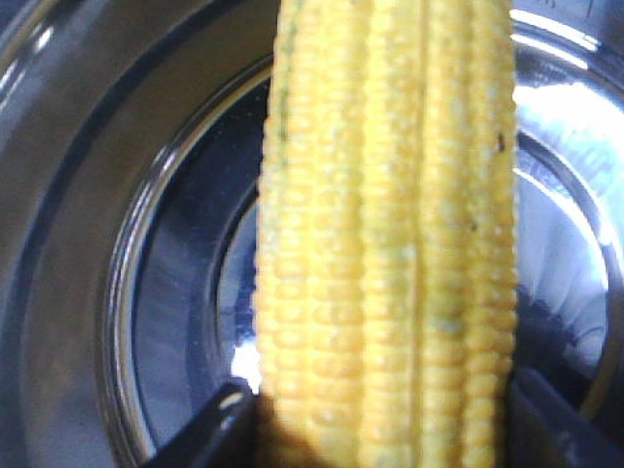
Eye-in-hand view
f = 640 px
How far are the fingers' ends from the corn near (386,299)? My estimate: 2.9 centimetres.
